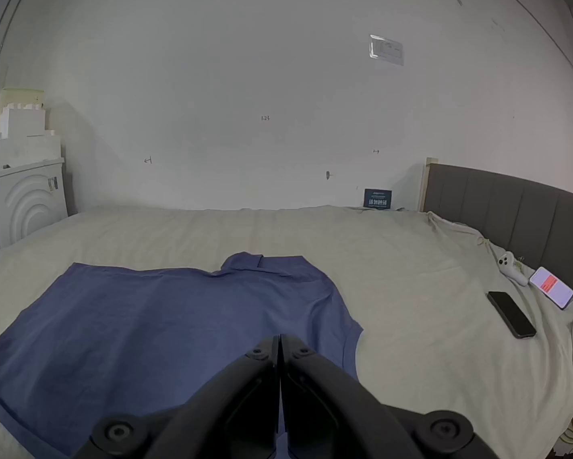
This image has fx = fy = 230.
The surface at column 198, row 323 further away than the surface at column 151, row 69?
No.

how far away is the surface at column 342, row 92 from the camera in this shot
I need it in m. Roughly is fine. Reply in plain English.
Roughly 1.05 m.

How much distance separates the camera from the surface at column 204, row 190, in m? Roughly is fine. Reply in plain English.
Estimated at 1.15 m.

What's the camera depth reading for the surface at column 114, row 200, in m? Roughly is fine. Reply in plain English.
I'd say 1.10 m.

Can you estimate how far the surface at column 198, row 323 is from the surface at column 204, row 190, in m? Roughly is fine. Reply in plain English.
approx 0.93 m

